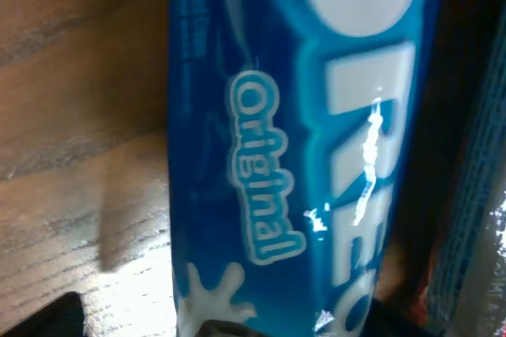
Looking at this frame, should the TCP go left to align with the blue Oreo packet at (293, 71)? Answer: Nope.
